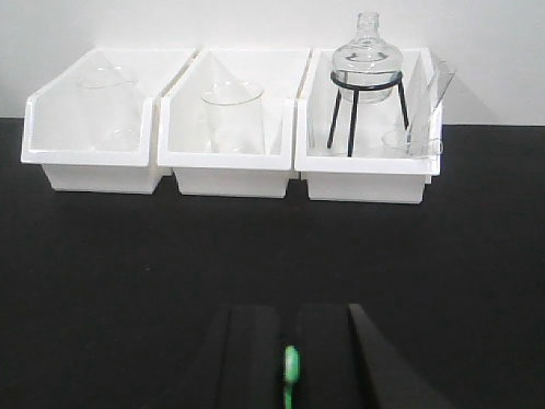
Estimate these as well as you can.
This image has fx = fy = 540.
The z-distance from the camera to pixel (x=46, y=346) is 467 millimetres.
The z-distance from the camera to the green spoon at (x=290, y=363) is 95 millimetres.
The z-distance from the camera to the black worktop at (x=48, y=285) is 531 millimetres.
The z-distance from the camera to pixel (x=282, y=94) is 751 millimetres.
The z-distance from the camera to pixel (x=155, y=41) is 766 millimetres.
The z-distance from the camera to pixel (x=147, y=161) is 607 millimetres.
Along the camera's viewing axis, pixel (x=518, y=281) is 493 millimetres out.
Pixel (x=61, y=293) appears at a camera distance of 520 millimetres.
